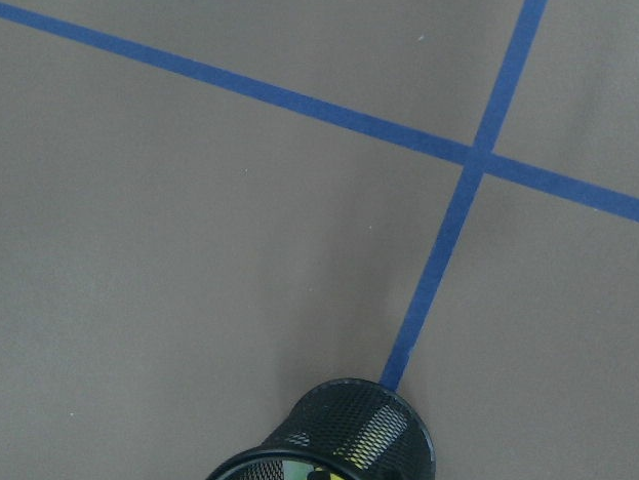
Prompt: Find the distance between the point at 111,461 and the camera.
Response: 30.5 centimeters.

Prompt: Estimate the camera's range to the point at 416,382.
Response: 24.7 centimeters.

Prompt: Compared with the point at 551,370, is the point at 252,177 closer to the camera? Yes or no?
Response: No.

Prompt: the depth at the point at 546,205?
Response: 22.7 centimeters.

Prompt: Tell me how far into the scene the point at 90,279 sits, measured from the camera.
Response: 30.8 centimeters.

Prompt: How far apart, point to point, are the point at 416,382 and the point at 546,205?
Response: 10.9 centimeters.

